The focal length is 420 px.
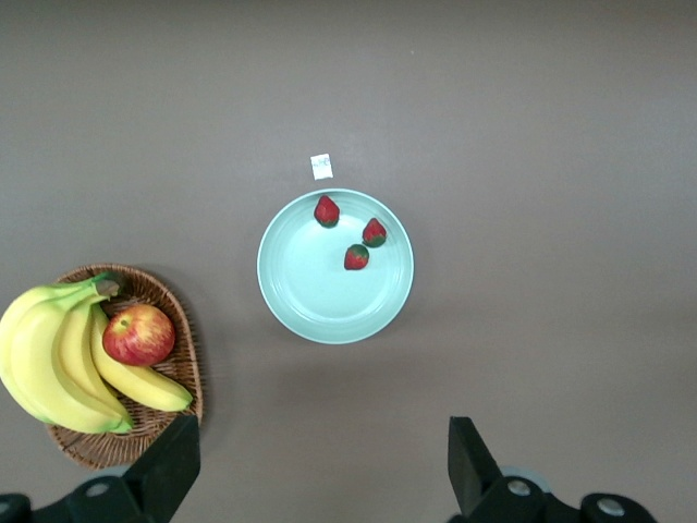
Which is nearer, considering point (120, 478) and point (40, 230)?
point (120, 478)

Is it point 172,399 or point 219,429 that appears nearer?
point 172,399

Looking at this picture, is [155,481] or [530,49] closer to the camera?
[155,481]

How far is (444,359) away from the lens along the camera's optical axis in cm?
57.1

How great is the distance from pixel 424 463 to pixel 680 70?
620 mm

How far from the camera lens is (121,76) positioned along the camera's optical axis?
528 millimetres

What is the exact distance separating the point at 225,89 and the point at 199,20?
0.090 meters

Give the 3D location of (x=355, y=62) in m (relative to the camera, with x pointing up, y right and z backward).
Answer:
(0.258, 0.005, -0.533)

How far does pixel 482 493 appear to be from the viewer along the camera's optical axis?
0.364ft

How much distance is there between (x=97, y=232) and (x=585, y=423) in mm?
708

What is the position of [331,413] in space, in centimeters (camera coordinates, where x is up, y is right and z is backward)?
(-20.1, -2.8, -57.4)

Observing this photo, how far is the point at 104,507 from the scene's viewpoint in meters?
0.096

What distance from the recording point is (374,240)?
528 mm

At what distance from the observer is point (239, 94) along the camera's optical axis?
534mm

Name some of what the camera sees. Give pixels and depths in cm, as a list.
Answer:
- plate (310, 289): 55.5 cm
- small tag (321, 167): 54.5 cm

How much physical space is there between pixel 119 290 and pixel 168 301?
0.069 m

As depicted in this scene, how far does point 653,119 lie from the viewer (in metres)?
0.548

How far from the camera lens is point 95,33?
0.522 meters
